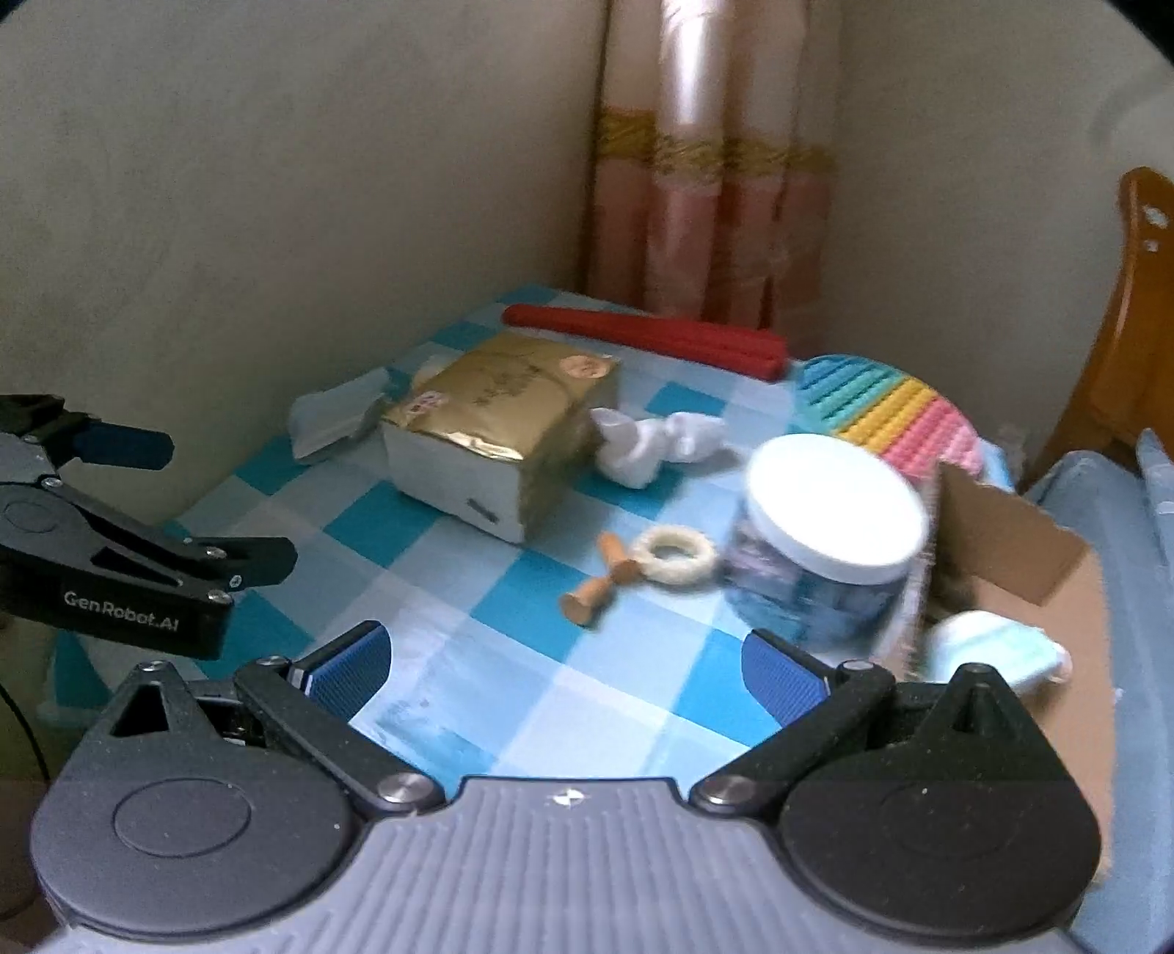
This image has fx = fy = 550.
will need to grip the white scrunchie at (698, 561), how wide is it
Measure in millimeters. Around 48 mm across.
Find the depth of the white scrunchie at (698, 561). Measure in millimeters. The depth is 286 mm.
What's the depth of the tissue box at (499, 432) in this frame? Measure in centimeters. About 28.5 cm.
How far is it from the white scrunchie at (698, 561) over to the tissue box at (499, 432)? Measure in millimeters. My estimate is 126 mm.
